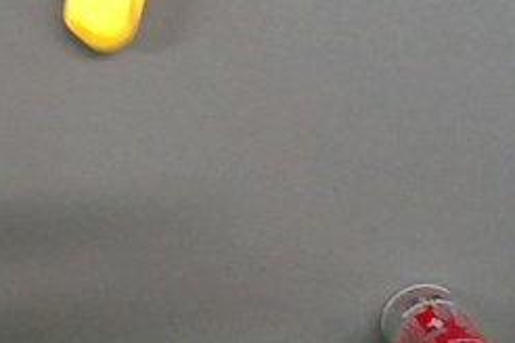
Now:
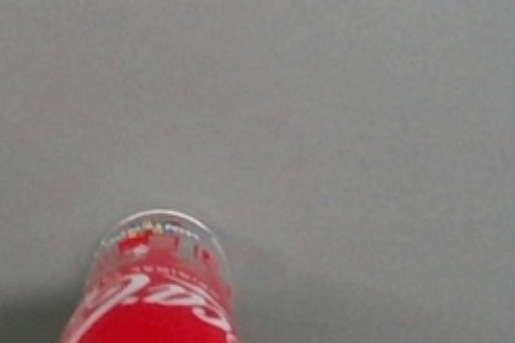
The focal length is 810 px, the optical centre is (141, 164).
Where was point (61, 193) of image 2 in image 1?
[356, 284]
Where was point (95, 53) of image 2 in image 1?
[370, 203]
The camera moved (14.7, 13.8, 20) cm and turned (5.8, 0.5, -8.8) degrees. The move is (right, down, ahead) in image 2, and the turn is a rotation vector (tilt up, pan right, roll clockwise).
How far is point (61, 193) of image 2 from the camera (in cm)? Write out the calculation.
Match in image 1: (356, 284)
Lens distortion: small
Without the rotation = (356, 284) rotated by (-5.8, -0.5, 8.8) degrees = (326, 401)
Shift in x = 326 - 61 = 265 px
Pixels from centre = 326 - 141 = 185 px
Depth = (focal length * move right - pixels from centre * move ahead) / shift = (810 * 14.7 - 185 * 20) / 265 = (11907 - 3700) / 265 = 8207 / 265 = 31.0 cm
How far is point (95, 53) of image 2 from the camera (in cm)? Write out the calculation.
Match in image 1: (370, 203)
Lens distortion: small
Without the rotation = (370, 203) rotated by (-5.8, -0.5, 8.8) degrees = (350, 320)
Shift in y = 320 - 53 = 267 px
Pixels from centre = 320 - 164 = 156 px
Depth = (focal length * move down - pixels from centre * move ahead) / shift = (810 * 13.8 - 156 * 20) / 267 = (11178 - 3120) / 267 = 8058 / 267 = 30.2 cm
